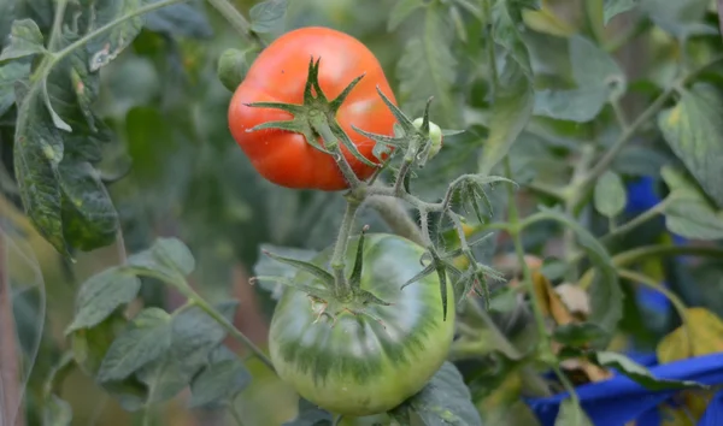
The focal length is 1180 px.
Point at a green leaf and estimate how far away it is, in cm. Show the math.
Pixel: (40, 167)
Endpoints: (23, 87), (58, 250)
Size in the image = sqrt((58 - 23)^2 + (250 - 87)^2) = 167 px
True size: about 7.3 cm
Distance from the camera = focal length * true size / size in the image = 1180 * 7.3 / 167 = 51.6 cm
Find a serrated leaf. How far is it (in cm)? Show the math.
Pixel: (604, 274)
Endpoints: (558, 211), (617, 323)
Size in the image = sqrt((617 - 558)^2 + (323 - 211)^2) = 127 px
True size: about 6.8 cm
Distance from the camera = focal length * true size / size in the image = 1180 * 6.8 / 127 = 63.2 cm
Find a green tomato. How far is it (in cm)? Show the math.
Pixel: (363, 339)
Endpoints: (291, 383), (438, 282)
Size in the image = sqrt((438 - 291)^2 + (383 - 282)^2) = 178 px
True size: about 7.4 cm
Distance from the camera = focal length * true size / size in the image = 1180 * 7.4 / 178 = 49.1 cm
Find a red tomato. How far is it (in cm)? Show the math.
Pixel: (289, 89)
Endpoints: (262, 175), (357, 40)
Size in the image = sqrt((357 - 262)^2 + (175 - 40)^2) = 165 px
True size: about 7.0 cm
Distance from the camera = focal length * true size / size in the image = 1180 * 7.0 / 165 = 50.1 cm
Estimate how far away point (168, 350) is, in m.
0.603
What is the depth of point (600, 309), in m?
0.646
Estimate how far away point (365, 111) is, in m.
0.499
